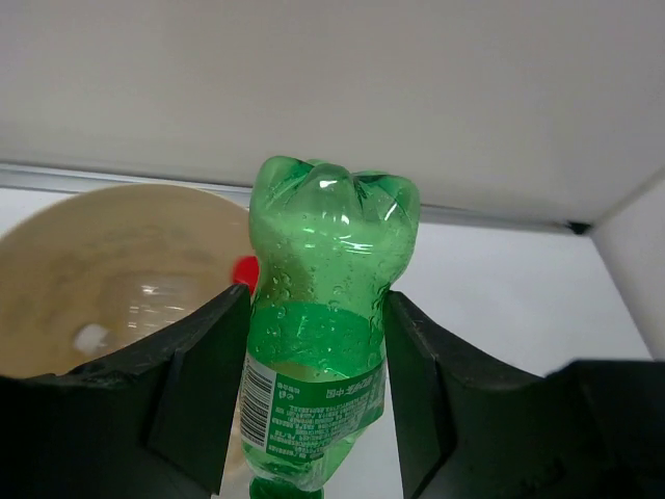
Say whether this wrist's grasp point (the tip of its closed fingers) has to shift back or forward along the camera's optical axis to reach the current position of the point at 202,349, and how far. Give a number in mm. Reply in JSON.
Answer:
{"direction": "back", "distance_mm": 54}

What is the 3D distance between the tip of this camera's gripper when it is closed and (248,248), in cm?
21.4

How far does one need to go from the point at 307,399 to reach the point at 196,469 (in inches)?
1.76

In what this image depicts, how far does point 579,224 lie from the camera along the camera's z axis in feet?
2.786

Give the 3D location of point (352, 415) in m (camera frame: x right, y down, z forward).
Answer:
(0.007, 0.056, 0.141)

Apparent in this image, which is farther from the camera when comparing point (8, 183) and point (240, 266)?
point (8, 183)

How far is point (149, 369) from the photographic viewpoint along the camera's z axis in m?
0.073

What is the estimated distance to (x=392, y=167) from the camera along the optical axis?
0.669 meters

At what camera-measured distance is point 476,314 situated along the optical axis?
0.649m

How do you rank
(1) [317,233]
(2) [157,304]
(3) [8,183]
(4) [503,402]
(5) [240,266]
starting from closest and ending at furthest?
1. (4) [503,402]
2. (1) [317,233]
3. (5) [240,266]
4. (2) [157,304]
5. (3) [8,183]

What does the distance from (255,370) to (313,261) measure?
0.137 feet

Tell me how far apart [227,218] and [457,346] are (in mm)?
289

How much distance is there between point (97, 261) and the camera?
1.218 feet

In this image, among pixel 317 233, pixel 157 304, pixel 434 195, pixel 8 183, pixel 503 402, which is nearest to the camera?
pixel 503 402

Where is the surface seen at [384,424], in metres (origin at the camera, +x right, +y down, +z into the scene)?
(0.067, 0.218, 0.517)

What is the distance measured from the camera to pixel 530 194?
2.489 feet

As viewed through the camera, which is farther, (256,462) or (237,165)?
(237,165)

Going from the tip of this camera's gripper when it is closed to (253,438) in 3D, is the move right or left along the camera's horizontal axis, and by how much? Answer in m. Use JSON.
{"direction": "left", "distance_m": 0.022}

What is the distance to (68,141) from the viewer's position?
0.575 metres

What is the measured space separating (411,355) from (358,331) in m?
0.043

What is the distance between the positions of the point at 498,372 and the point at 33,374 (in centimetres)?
39.3

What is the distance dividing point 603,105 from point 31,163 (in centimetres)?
84.6

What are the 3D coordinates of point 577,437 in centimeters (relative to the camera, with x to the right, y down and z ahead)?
(2.2, 1.6, 3.6)

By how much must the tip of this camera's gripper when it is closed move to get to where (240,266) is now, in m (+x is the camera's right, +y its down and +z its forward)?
(-0.069, -0.006, 0.182)

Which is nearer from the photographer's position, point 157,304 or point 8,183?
point 157,304

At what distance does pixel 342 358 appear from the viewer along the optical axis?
13.2cm

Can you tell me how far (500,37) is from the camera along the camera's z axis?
0.491 meters
